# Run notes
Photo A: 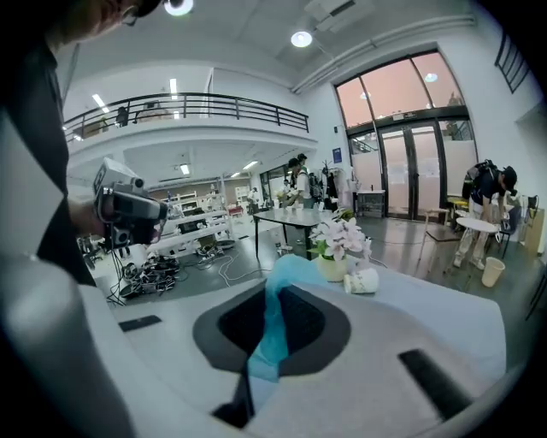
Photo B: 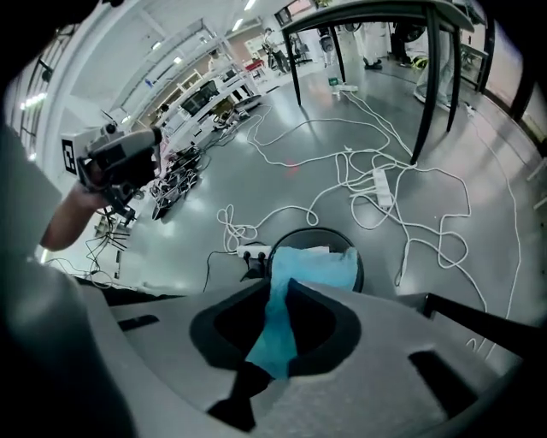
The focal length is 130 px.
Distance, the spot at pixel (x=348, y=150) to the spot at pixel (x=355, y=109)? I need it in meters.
0.53 metres
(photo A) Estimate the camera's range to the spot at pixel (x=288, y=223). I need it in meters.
1.27 metres
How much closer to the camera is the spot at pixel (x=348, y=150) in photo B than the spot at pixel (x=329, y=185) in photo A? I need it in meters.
2.95 metres
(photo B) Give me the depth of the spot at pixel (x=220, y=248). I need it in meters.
0.78 metres
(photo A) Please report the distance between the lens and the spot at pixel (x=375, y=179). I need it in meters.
3.02 metres
